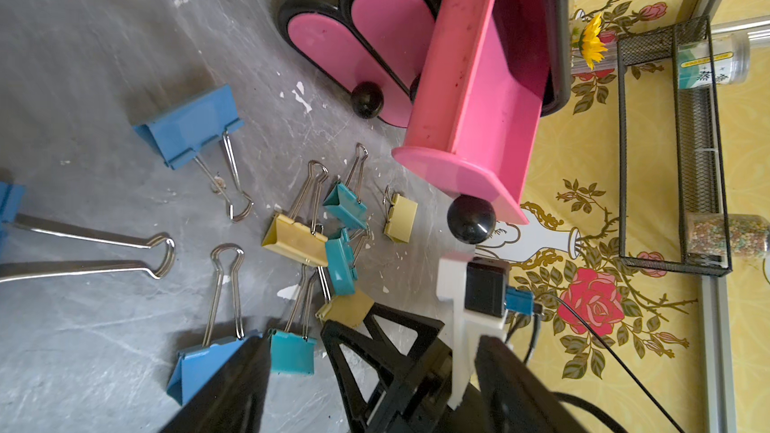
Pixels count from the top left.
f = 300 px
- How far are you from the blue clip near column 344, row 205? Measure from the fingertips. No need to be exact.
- 19 centimetres.
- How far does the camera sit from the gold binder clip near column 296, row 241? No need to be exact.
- 24 centimetres.
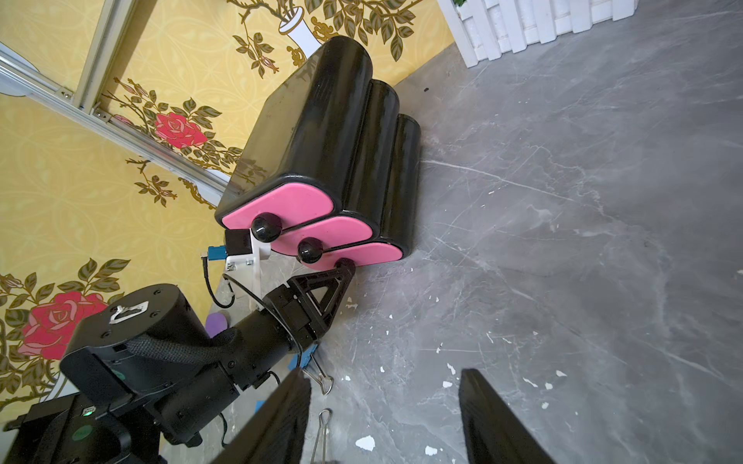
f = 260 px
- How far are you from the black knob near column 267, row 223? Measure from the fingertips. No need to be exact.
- 22 centimetres.
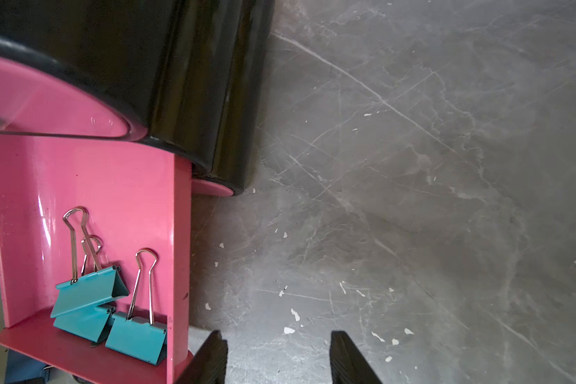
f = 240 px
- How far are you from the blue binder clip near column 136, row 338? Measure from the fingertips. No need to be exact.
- 15 centimetres.
